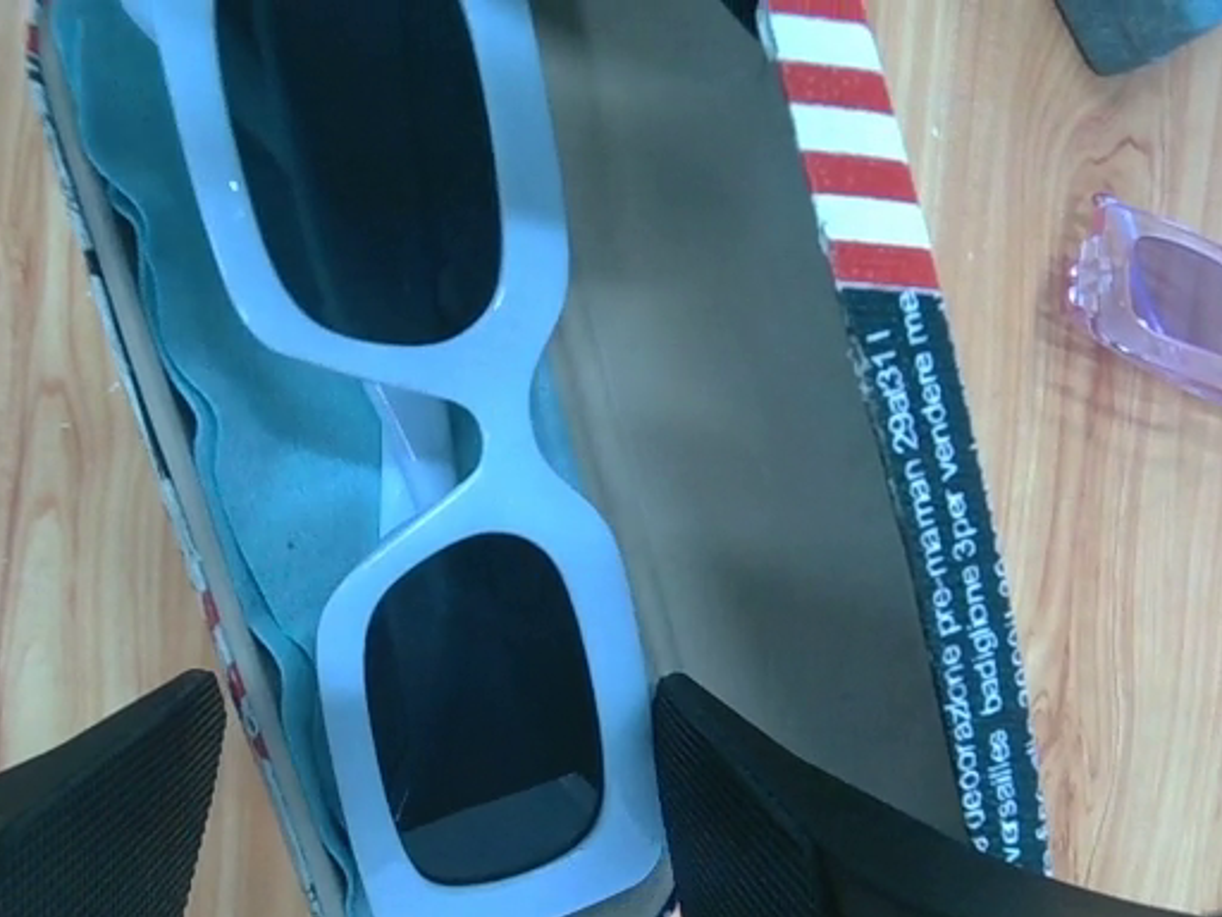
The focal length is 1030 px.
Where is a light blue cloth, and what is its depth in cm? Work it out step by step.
Position in the image: (289, 435)
Edge pixels: (204, 481), (378, 422)
Size in the image = sqrt((378 - 204)^2 + (481 - 422)^2) = 184 px
Actual size: about 2.3 cm
Depth = focal length * actual size / size in the image = 1030 * 2.3 / 184 = 12.9 cm
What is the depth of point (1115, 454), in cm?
31.4
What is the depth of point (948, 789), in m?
0.100
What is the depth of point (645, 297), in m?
0.131
